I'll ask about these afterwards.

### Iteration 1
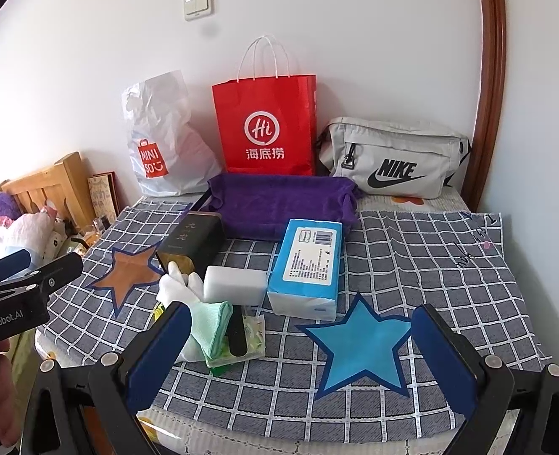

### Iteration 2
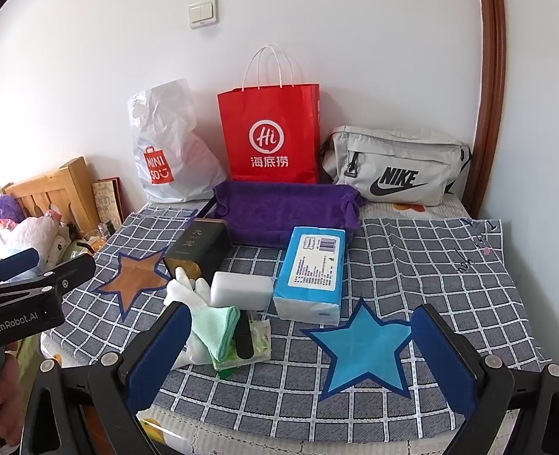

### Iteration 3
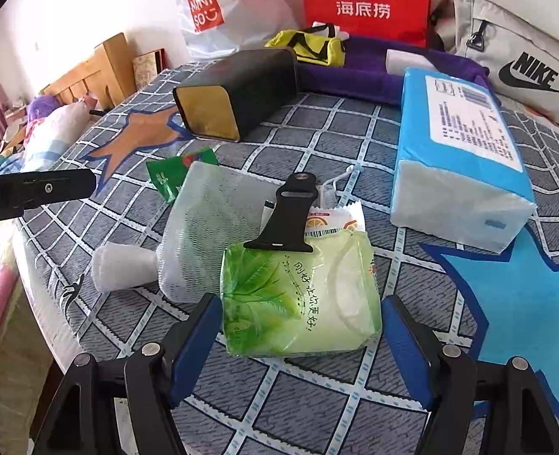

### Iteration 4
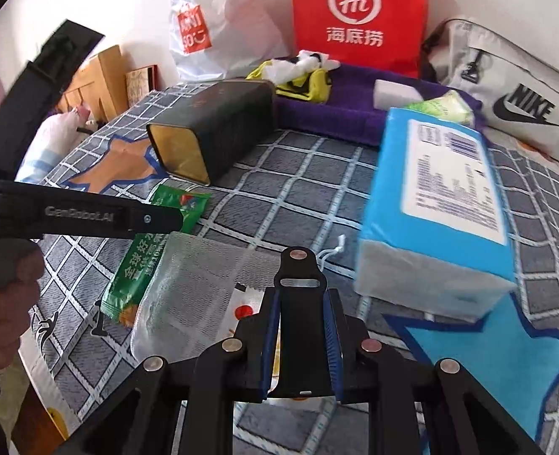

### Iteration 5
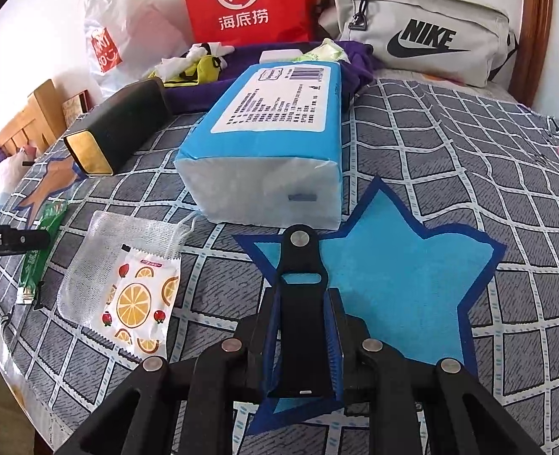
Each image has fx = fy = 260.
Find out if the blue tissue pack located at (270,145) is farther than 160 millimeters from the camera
no
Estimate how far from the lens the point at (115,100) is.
Roughly 230 millimeters.
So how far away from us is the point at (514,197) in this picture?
It's 146 millimeters away.
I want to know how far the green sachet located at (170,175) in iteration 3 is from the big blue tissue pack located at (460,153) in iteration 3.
Looks like 182 millimeters.
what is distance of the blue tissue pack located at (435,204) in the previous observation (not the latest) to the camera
117 millimeters.
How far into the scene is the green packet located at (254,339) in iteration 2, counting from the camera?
301 millimeters from the camera.
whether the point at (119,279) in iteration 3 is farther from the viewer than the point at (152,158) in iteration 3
no
